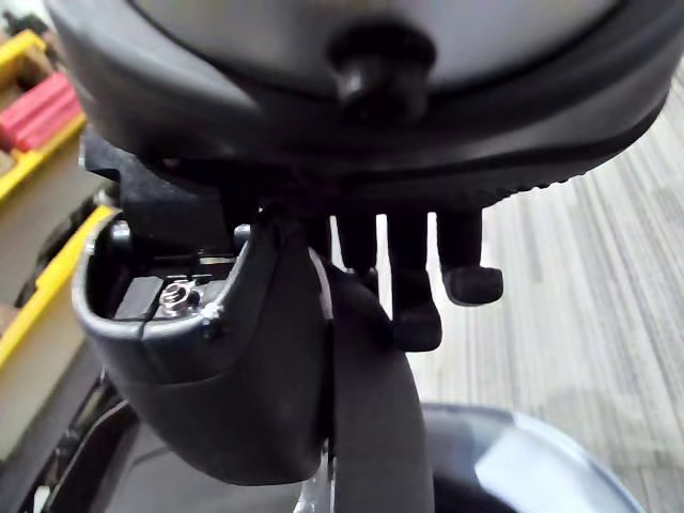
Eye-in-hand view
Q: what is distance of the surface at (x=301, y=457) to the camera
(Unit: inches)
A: 2.6 inches
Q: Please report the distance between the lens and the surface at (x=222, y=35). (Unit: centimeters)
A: 4.4 centimeters
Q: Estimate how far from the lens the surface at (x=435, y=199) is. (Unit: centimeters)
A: 7.4 centimeters
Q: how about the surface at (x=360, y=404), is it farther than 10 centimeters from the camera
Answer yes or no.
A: no
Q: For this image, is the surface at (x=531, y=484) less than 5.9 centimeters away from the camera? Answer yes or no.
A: no
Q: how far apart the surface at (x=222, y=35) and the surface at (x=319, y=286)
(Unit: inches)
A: 2.0 inches
